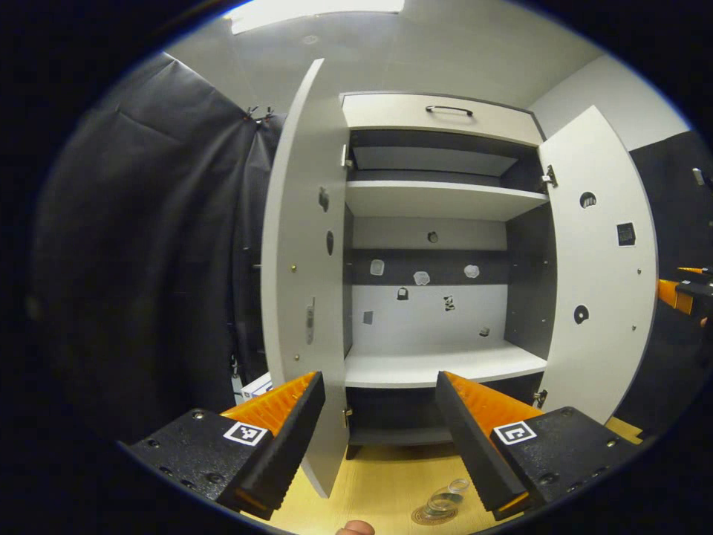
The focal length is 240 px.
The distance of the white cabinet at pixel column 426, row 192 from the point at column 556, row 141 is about 35.1 cm.
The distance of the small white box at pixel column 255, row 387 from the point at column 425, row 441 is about 45.0 cm.
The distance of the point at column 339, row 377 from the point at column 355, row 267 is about 40.0 cm.
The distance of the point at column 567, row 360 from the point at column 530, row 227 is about 39.5 cm.
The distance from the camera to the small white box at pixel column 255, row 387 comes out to 51.9 cm.
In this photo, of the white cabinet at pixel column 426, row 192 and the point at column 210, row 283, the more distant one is the point at column 210, row 283.
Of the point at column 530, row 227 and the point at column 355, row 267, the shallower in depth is the point at column 530, row 227.
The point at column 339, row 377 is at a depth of 37.3 cm.
